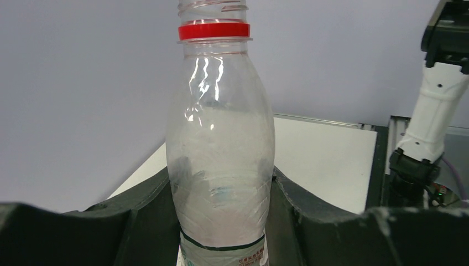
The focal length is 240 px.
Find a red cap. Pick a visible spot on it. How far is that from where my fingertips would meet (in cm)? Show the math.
Where the fingertips would meet: pixel (224, 163), depth: about 14.9 cm
Red cap: pixel (212, 30), depth: about 9.0 cm
Ahead = object depth - fingertip depth = 9.0 - 14.9 = -5.9 cm
Right of the fingertips: about -0.3 cm
Down from the fingertips: about -5.7 cm
Total distance = sqrt(ahead^2 + right^2 + down^2) = sqrt((-5.9)^2 + (-0.3)^2 + (-5.7)^2) = 8.2 cm
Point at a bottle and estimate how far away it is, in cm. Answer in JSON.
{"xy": [220, 134], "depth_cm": 9.5}
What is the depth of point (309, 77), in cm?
83.6
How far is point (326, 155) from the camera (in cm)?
72.0
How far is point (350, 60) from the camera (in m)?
0.737
